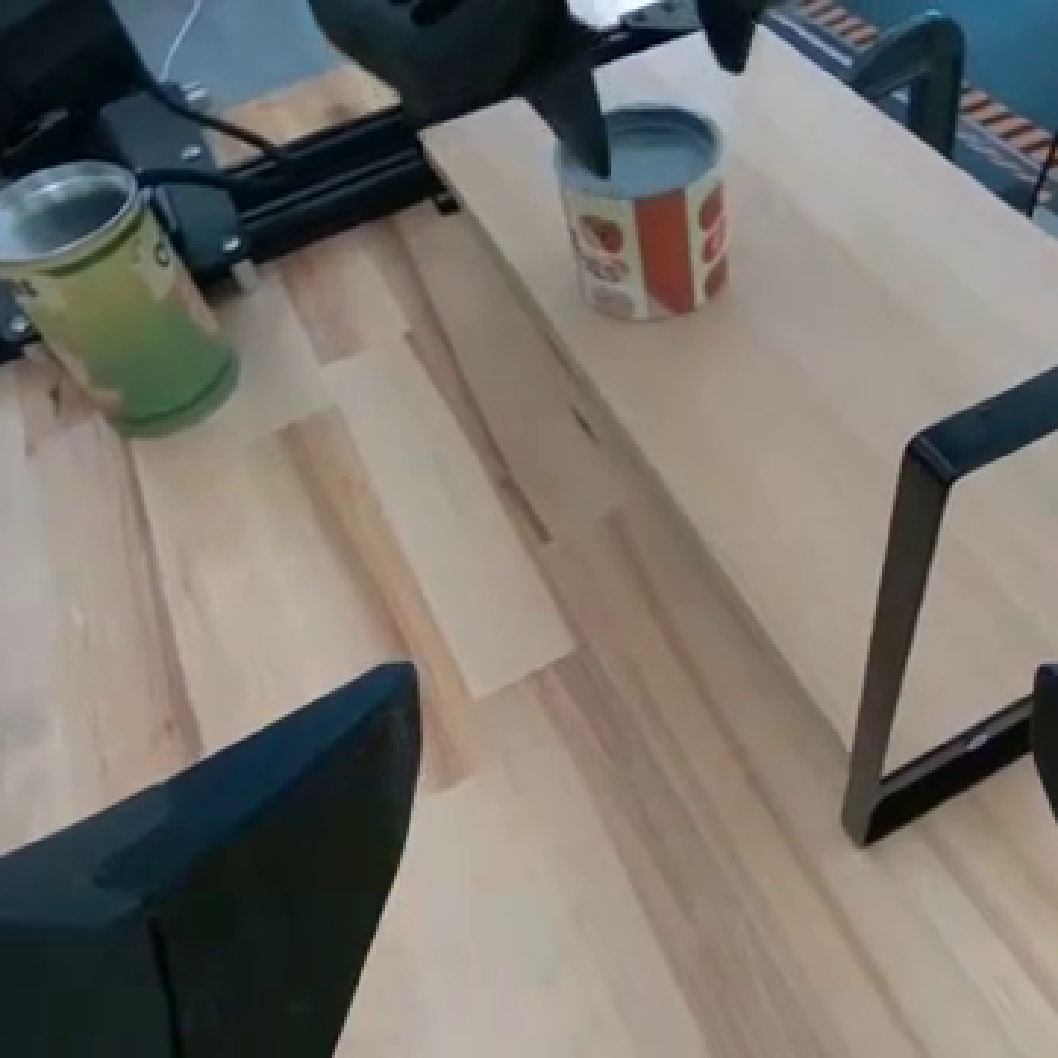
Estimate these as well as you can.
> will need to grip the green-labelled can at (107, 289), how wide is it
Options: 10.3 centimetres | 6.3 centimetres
6.3 centimetres
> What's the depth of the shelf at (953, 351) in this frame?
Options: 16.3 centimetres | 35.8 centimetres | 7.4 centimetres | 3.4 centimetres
35.8 centimetres
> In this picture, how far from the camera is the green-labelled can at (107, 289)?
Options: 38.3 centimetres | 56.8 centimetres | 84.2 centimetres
38.3 centimetres
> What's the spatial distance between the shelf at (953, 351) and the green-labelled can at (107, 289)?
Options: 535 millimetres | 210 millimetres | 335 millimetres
335 millimetres
